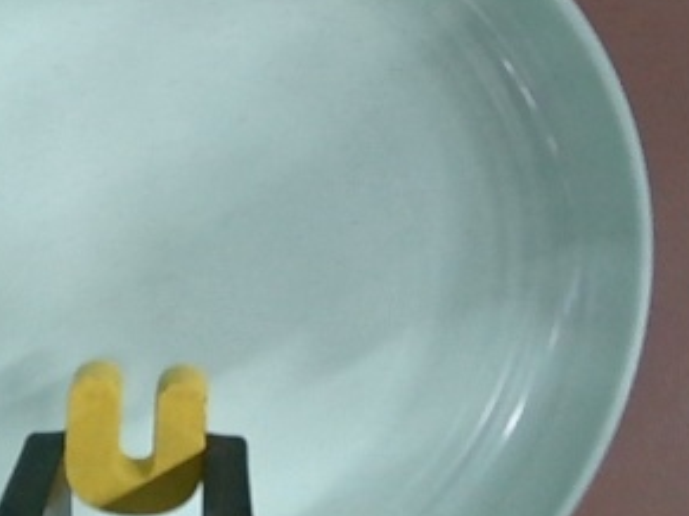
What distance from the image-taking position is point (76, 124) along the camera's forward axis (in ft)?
0.553

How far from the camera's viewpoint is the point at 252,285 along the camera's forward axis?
194mm

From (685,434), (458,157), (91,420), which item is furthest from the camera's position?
(685,434)

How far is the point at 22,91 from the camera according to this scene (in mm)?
163

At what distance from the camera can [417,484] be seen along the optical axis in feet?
0.732

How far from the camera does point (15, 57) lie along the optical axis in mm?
159

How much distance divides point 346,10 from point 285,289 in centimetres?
6.0

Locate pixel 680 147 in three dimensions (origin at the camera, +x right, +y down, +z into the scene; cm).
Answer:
(7.6, -2.6, 22.1)

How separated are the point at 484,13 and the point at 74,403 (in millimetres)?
103

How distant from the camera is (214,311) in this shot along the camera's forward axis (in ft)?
0.635

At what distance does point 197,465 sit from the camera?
0.490 ft

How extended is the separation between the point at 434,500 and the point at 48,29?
13.8cm

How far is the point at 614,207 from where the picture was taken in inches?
7.63

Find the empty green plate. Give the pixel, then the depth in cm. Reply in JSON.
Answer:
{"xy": [384, 62], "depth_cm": 18.2}

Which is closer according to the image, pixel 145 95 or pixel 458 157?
pixel 145 95

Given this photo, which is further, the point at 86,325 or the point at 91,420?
the point at 86,325

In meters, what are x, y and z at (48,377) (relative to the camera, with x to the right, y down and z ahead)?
(-0.061, 0.025, 0.187)

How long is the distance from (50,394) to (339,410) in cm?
6.4
